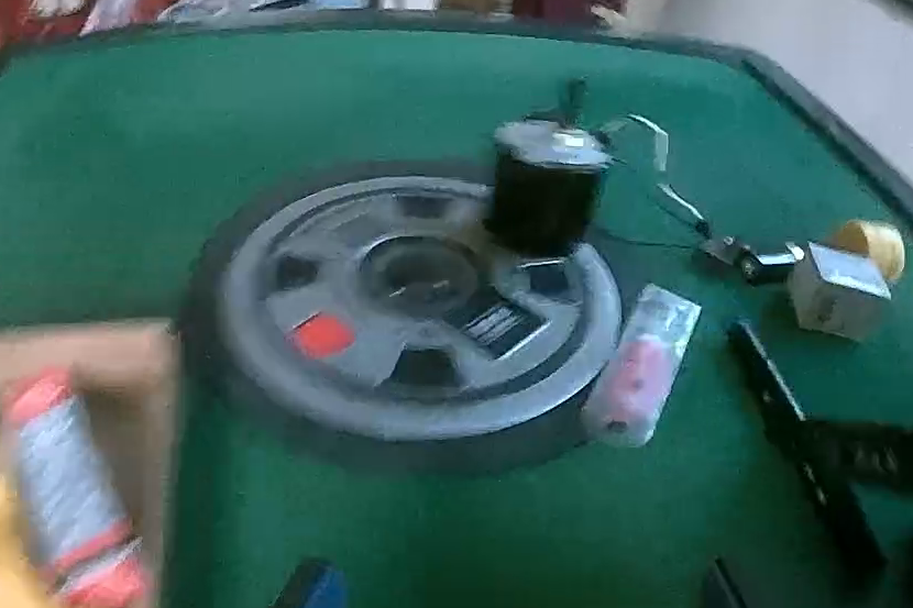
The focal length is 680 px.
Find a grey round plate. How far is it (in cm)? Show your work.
Location: (369, 308)
Edges: (213, 307), (619, 307)
Apparent size = 619 − 213 = 406 px
Physical size ≈ 19.0 cm
Distance from the camera = focal length × physical size ÷ apparent size = 680 × 19.0 ÷ 406 = 31.8 cm
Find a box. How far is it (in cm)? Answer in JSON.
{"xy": [839, 294], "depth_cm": 32.1}
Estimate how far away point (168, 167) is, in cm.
35.2
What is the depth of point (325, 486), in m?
0.23
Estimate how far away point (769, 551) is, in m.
0.24
